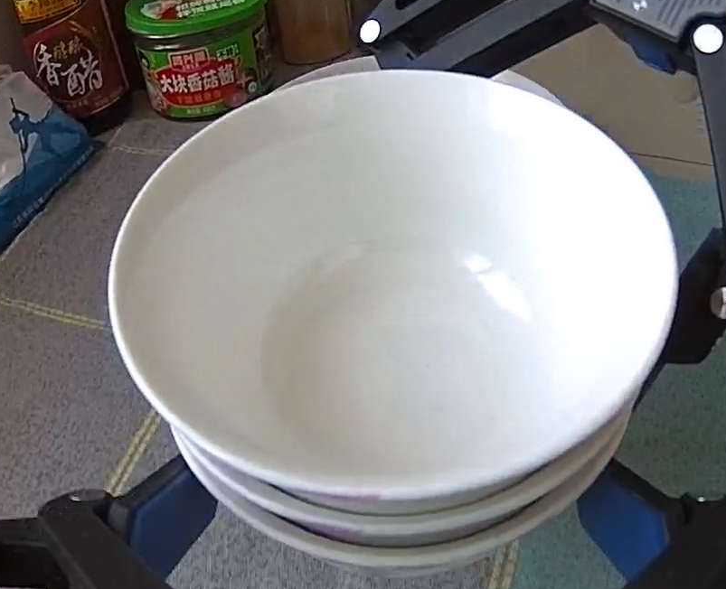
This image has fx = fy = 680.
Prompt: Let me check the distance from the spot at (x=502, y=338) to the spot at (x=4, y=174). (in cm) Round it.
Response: ~35 cm

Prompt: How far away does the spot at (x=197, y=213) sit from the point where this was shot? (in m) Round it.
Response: ~0.15 m

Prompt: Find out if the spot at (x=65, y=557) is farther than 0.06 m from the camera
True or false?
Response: true

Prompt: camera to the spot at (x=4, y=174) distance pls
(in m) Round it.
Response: ~0.37 m

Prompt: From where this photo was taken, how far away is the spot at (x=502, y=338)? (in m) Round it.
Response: ~0.15 m

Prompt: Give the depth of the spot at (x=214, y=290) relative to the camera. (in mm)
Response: ~145 mm

